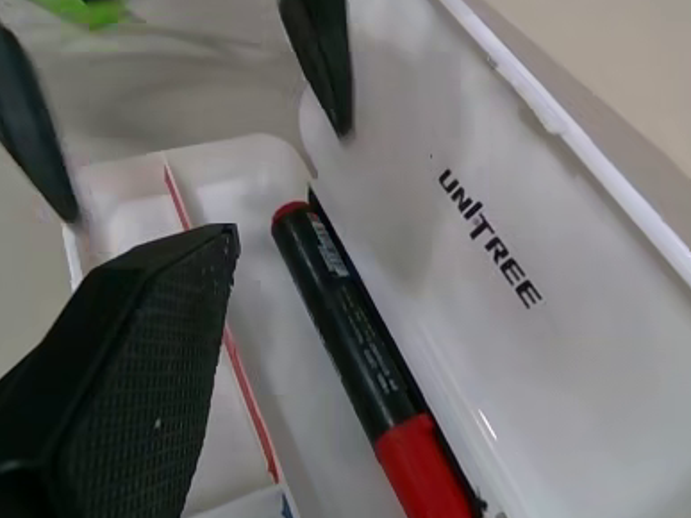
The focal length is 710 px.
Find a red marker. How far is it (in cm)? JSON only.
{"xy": [402, 431], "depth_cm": 19.9}
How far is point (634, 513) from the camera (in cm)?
15.5
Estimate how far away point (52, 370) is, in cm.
6.2
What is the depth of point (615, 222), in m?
0.161
